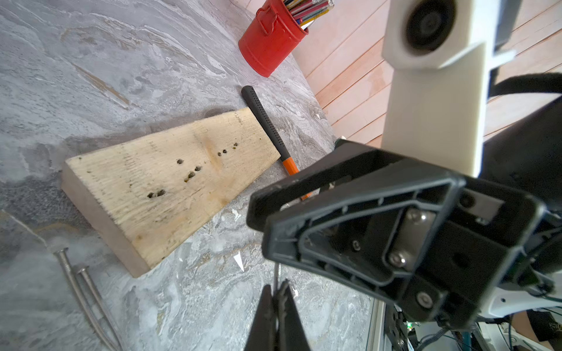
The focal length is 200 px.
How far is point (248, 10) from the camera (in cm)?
52.8
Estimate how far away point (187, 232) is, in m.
0.14
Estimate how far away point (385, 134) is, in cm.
11.6
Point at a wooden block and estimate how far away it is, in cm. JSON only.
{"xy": [170, 182], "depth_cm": 15.1}
